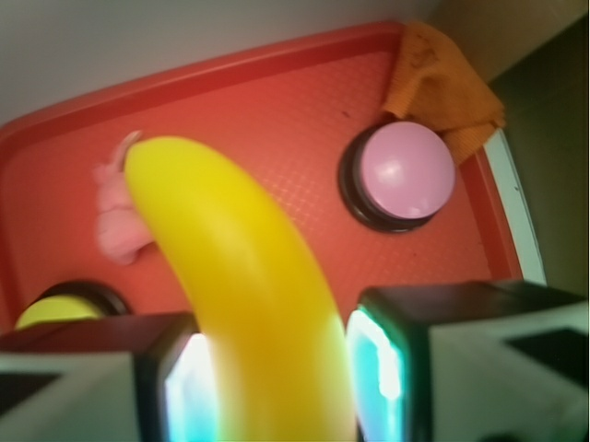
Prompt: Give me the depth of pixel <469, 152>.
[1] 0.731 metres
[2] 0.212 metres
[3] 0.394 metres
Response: [2]

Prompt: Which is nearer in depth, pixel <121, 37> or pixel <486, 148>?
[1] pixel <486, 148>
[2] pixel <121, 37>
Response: [2]

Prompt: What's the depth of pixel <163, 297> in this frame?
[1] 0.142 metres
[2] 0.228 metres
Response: [2]

